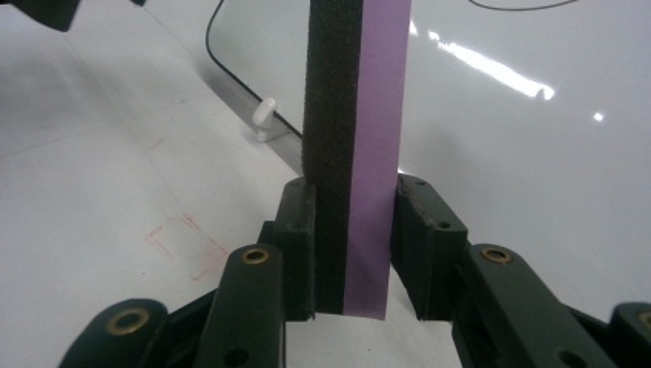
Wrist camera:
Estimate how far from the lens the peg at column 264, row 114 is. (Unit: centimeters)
Roughly 24.5 centimeters from the viewpoint.
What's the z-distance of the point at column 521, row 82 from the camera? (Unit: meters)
Close to 0.166 meters.
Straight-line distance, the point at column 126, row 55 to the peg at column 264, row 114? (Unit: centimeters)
Around 18.6 centimeters.
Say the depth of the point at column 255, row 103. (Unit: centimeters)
Looks like 29.7 centimeters.
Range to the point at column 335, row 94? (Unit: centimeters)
It's about 8.6 centimeters away.
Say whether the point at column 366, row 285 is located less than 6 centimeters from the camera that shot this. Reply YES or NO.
NO
